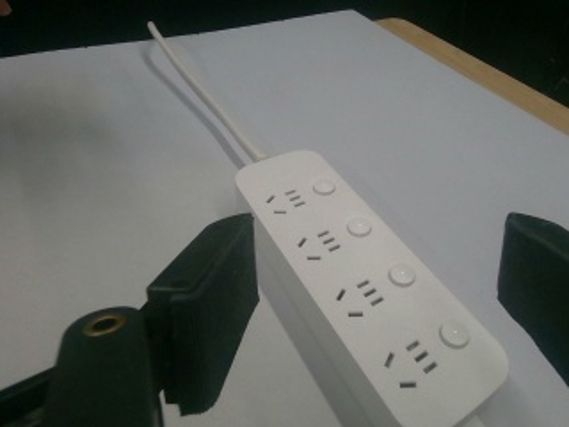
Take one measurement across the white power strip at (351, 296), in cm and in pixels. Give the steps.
Physical span: about 7.2 cm
Edges: (314, 332), (404, 247)
Span in pixels = sqrt((404 - 314)^2 + (332 - 247)^2) = 124 px
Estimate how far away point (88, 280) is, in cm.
23.3
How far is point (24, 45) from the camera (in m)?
0.46
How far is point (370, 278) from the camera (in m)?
0.21
